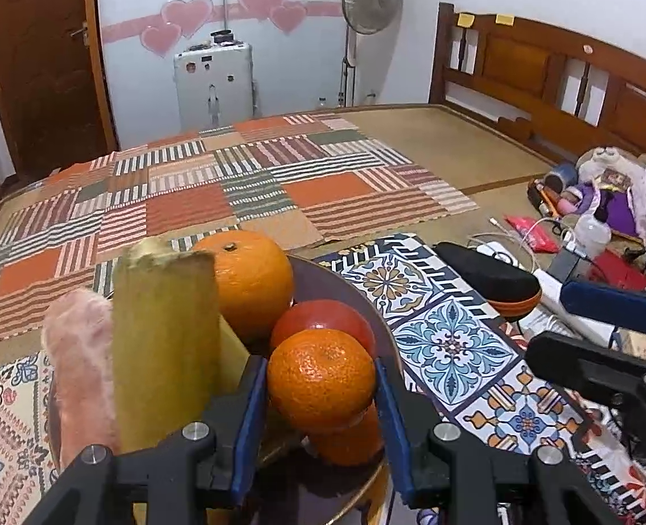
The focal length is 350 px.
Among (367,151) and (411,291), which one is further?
(367,151)

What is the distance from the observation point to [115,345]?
0.094m

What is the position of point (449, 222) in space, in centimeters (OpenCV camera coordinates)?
(25.4, -8.2, 66.9)

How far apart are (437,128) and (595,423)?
3.981 feet

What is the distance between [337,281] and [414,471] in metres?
0.152

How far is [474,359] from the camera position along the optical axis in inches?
7.68

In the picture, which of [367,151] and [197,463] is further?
[367,151]

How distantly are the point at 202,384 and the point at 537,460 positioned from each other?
0.095m

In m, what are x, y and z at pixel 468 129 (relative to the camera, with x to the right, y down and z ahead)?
(0.567, -0.527, 1.225)

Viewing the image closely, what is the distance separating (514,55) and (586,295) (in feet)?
4.420

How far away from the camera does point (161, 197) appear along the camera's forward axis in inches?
29.32

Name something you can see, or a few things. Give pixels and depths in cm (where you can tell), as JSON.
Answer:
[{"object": "small orange mandarin", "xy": [321, 380], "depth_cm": 10.0}, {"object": "dark brown plate", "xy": [323, 513], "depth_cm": 11.0}, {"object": "red tomato", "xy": [323, 320]}, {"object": "pink peeled pomelo", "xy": [80, 365], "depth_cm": 11.1}]

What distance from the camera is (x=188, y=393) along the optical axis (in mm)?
93

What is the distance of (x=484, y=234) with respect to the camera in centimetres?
64.3

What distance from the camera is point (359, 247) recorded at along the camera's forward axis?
0.283 m

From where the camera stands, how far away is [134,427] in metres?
0.087

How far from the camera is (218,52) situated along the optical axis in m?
1.330

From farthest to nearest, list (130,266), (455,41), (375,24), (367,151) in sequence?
(375,24) → (455,41) → (367,151) → (130,266)
